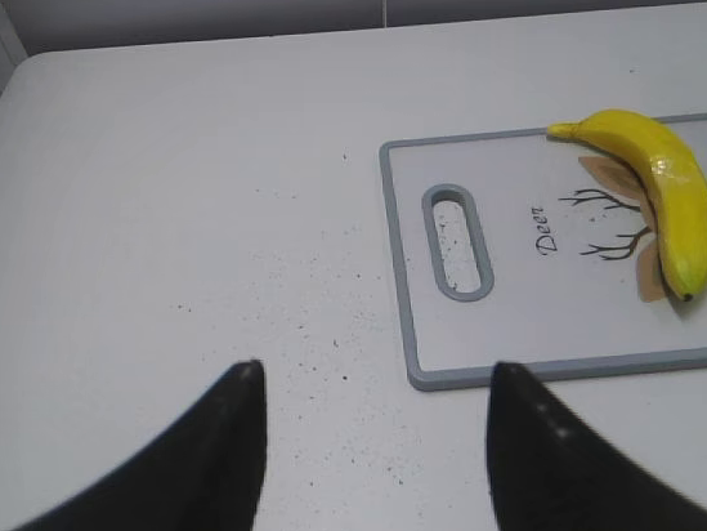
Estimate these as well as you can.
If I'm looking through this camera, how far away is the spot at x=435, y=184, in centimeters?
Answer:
Maybe 50.1 cm.
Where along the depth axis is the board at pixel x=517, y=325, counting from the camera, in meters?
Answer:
I'd estimate 0.413 m.
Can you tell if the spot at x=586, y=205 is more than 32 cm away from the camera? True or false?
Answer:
true
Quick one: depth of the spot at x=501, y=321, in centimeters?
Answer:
The camera is 41.6 cm from the spot at x=501, y=321.
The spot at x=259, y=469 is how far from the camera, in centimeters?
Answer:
Somewhere near 11.5 cm.
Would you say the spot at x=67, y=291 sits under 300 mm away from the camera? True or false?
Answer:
false
